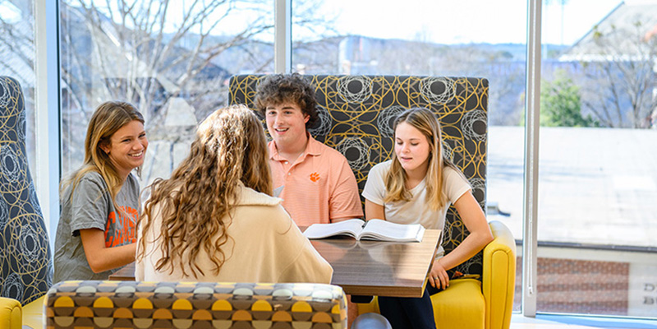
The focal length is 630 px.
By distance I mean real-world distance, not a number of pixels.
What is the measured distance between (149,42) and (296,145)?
1.34 m

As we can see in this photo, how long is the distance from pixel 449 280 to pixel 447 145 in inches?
22.7

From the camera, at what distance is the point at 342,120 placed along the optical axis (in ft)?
9.14

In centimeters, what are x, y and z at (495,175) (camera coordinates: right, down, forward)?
(87, 6, 329)

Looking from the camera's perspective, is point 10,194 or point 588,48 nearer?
point 10,194

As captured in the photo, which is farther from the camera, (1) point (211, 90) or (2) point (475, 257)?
(1) point (211, 90)

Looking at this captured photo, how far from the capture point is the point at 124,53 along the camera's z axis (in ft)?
11.6

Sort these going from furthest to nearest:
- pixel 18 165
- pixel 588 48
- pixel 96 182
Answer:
pixel 588 48
pixel 18 165
pixel 96 182

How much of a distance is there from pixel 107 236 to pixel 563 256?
2.30m

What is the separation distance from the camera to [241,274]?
1378 mm

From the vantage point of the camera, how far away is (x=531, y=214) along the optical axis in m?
3.18

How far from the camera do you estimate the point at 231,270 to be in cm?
137

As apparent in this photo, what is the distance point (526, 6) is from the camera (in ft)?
10.4

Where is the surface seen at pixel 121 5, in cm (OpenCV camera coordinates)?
(-115, -89, 353)

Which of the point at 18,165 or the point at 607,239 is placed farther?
the point at 607,239

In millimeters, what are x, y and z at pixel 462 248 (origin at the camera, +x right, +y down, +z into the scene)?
(497, 312, 2342)

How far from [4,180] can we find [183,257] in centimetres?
127

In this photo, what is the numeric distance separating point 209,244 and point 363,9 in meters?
2.23

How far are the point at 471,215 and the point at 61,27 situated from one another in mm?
2601

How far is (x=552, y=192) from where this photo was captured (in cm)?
322

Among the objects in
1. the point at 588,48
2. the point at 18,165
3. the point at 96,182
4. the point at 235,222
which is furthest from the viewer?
the point at 588,48

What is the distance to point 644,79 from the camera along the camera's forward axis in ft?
10.2

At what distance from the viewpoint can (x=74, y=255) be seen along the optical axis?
2.04m
